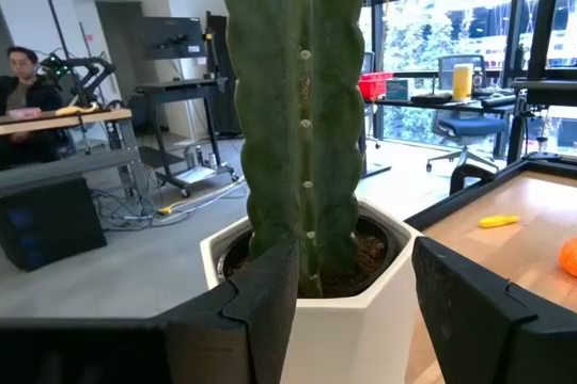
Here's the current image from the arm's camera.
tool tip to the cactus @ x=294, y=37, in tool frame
2.5 cm to the left / 6.9 cm up / 7.6 cm forward

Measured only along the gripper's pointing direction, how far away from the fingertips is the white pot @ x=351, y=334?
approximately 3.6 cm

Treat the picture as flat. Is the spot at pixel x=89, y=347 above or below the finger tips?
below

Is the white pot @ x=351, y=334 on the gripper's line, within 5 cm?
nope

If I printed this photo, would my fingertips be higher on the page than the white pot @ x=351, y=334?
yep

